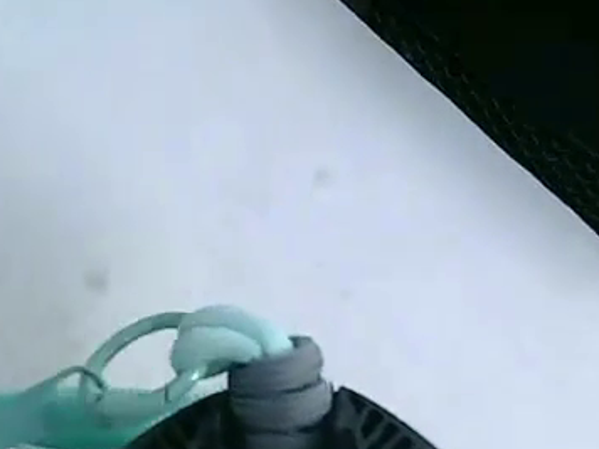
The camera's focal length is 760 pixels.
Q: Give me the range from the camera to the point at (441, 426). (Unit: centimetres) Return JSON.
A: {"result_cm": 40}
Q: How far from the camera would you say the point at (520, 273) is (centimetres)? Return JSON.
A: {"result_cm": 48}
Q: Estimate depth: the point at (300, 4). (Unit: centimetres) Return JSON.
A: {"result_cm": 53}
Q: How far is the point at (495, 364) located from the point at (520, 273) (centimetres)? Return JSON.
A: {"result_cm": 7}
